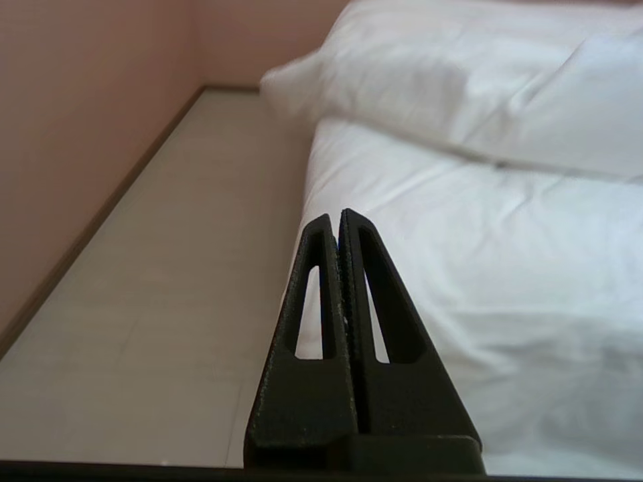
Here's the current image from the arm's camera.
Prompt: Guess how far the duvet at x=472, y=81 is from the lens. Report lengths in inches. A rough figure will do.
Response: 22 inches

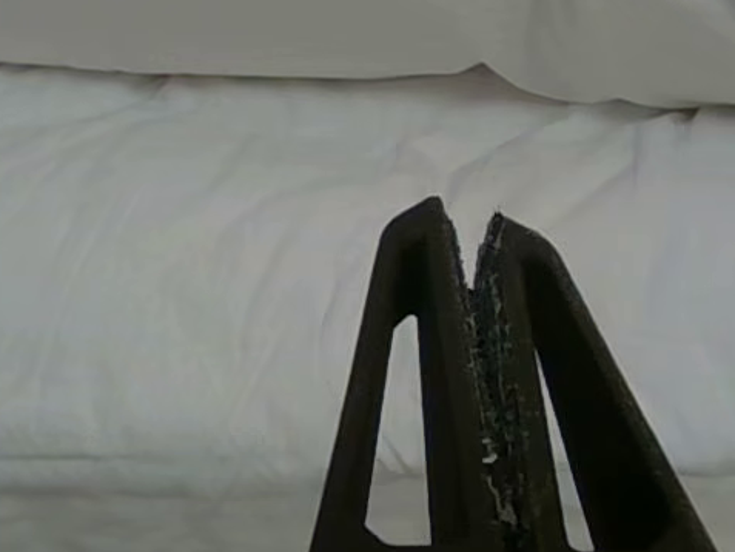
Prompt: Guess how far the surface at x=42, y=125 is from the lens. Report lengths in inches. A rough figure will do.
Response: 19 inches

